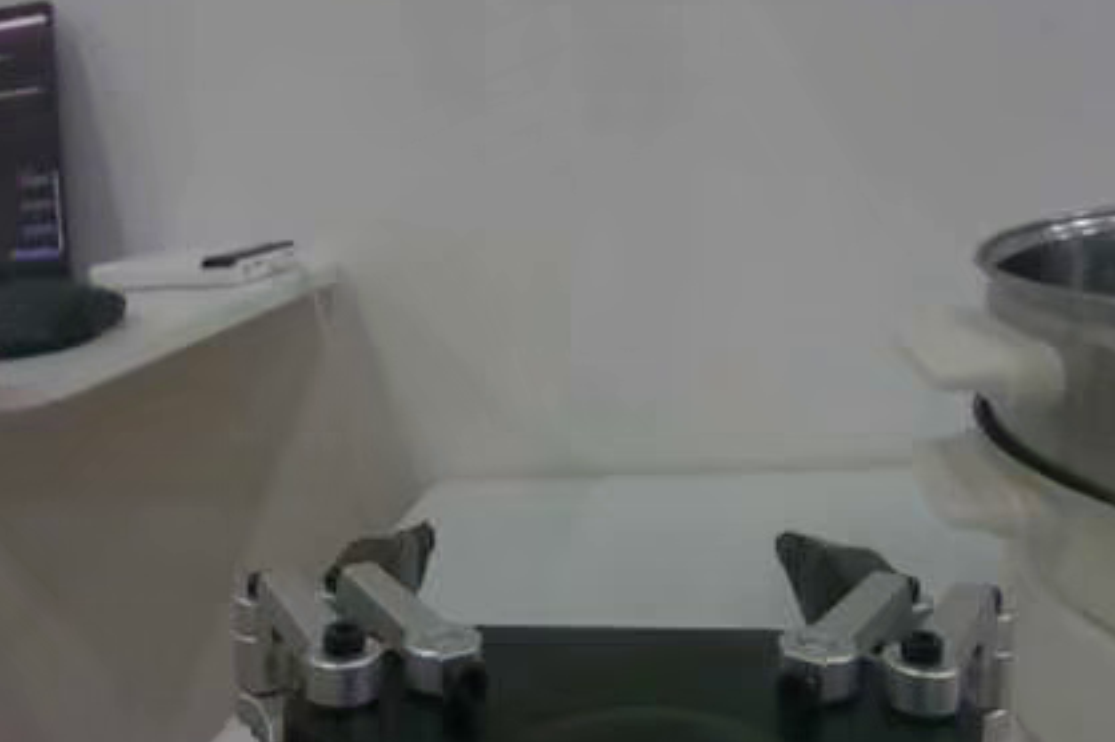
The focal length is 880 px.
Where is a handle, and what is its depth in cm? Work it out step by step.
Position in the image: (972, 353)
Edge pixels: (903, 335), (1064, 375)
Size in the image = sqrt((1064 - 903)^2 + (375 - 335)^2) = 166 px
Physical size: about 6.3 cm
Depth = focal length * physical size / size in the image = 880 * 6.3 / 166 = 33.4 cm
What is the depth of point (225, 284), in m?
0.69
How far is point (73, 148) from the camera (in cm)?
81.0
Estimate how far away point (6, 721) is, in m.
0.99
